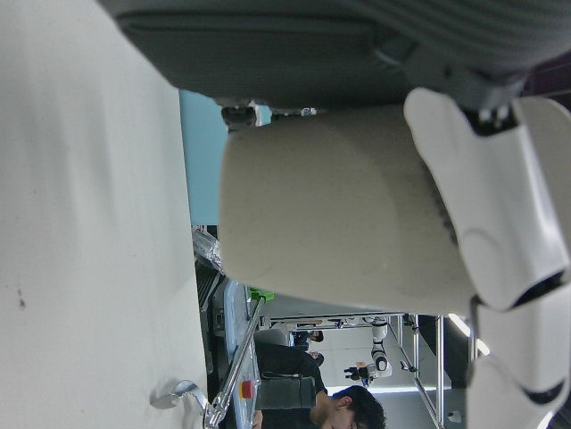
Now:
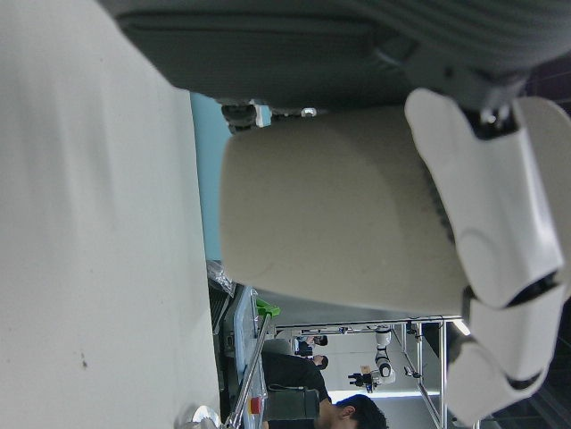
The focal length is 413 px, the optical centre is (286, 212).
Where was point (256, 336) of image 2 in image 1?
[248, 318]
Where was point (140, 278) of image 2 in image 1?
[106, 220]
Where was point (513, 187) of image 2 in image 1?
moved
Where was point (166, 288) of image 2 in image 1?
[141, 241]
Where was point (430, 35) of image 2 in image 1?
on the gripper
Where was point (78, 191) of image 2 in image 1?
[17, 89]
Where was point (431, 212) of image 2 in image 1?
moved
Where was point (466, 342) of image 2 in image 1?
on the gripper
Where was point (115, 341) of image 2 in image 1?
[69, 286]
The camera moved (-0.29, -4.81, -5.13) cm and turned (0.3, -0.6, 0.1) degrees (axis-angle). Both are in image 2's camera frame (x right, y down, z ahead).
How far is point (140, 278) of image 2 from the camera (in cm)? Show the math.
Same point in image 1: (106, 220)
Lens distortion: small
With the camera's turn undone = (106, 220) rotated by (-0.3, 0.6, -0.1) degrees = (111, 222)
Shift in y = 222 - 278 = -56 px
Pixels from centre = 222 - 212 = 10 px
Depth = (focal length × move down - pixels from centre × move ahead) / shift = (413 × (-4.81) - 10 × (-5.13)) / (-56) = (-1986.53 - (-51.3)) / (-56) = -1935.23 / (-56) = 34.6 cm
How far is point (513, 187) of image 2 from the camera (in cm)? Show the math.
Same point in image 1: it moved, so can't triangulate
Estimated depth ≈ 7.2 cm
